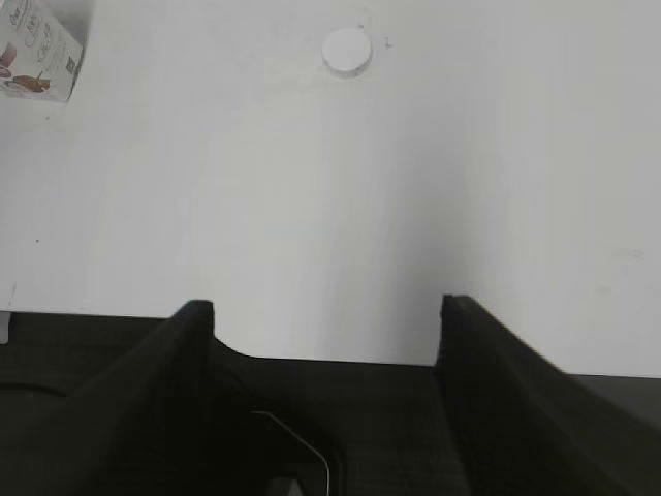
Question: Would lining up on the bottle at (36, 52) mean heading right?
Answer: no

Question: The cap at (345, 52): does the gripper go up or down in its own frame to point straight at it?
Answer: up

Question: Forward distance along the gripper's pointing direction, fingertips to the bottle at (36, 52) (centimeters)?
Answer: roughly 29.5 centimeters

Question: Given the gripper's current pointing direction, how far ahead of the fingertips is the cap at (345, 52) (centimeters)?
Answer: roughly 33.5 centimeters

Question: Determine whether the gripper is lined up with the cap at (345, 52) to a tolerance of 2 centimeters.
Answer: no

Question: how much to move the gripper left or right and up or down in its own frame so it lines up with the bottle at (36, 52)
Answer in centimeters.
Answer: left 20.5 centimeters; up 3.7 centimeters

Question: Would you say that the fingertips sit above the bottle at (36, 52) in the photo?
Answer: no

